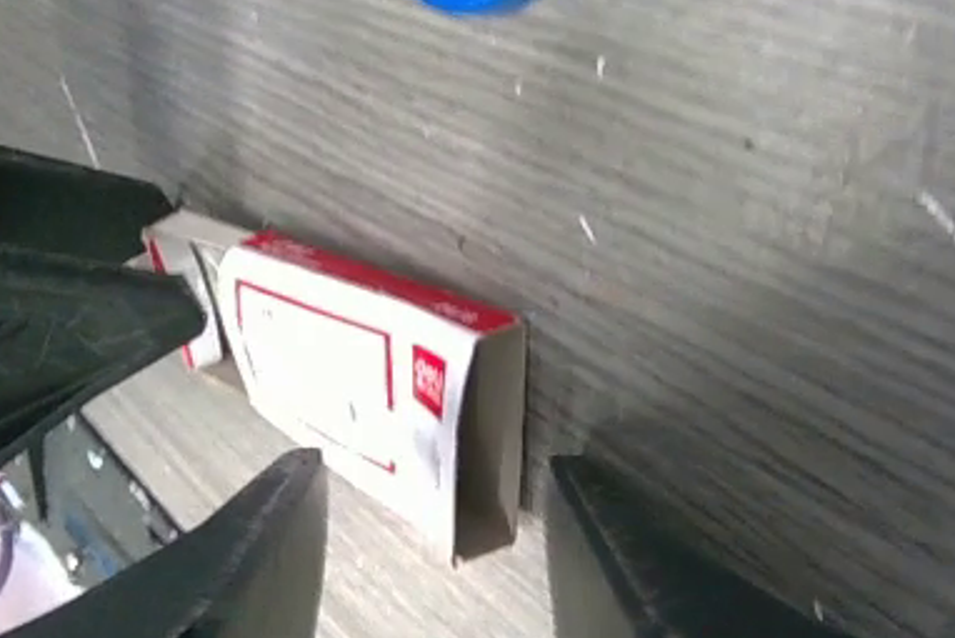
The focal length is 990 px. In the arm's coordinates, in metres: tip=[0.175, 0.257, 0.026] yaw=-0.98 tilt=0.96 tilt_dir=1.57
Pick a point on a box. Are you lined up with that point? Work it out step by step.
Box: at (388, 371)
Where the gripper would land, going straight down: (450, 467)
Offset right in the picture ≈ -0.015 m
Offset up in the picture ≈ 0.011 m
Picture right, in the arm's axes = (cos(yaw), sin(yaw)) = (cos(-0.98), sin(-0.98)) = (0.557, -0.830)
Picture up, in the arm's axes = (-sin(yaw), cos(yaw)) = (0.830, 0.557)
Move = offset right × picture right + offset up × picture up = -0.015 × (0.557, -0.830) + 0.011 × (0.830, 0.557) = (0.001, 0.019) m
Goal = tip + move = (0.175, 0.257) + (0.001, 0.019) = (0.176, 0.276) m
Length of the move = √(0.001² + 0.019²) = 0.019 m
Lined up (within 0.02 m)? 0.019 < 0.02, so yes
